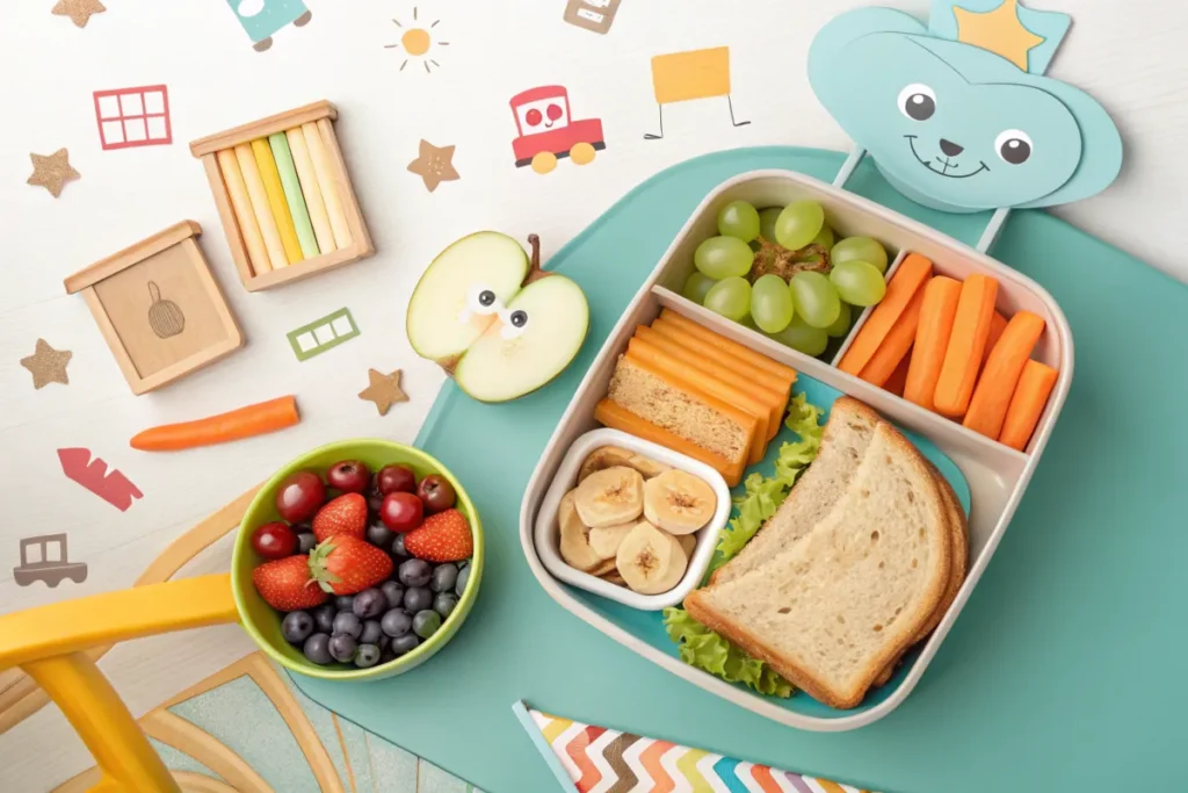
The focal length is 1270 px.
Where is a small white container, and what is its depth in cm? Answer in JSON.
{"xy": [570, 483], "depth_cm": 55.5}
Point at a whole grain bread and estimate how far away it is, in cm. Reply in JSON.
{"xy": [841, 566], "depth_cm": 53.1}
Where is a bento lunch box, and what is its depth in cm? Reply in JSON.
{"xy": [948, 437], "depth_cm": 53.4}
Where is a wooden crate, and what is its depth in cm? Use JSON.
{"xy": [340, 181], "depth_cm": 59.5}
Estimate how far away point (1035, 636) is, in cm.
53.4
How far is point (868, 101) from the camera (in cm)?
55.9
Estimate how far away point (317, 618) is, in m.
0.558
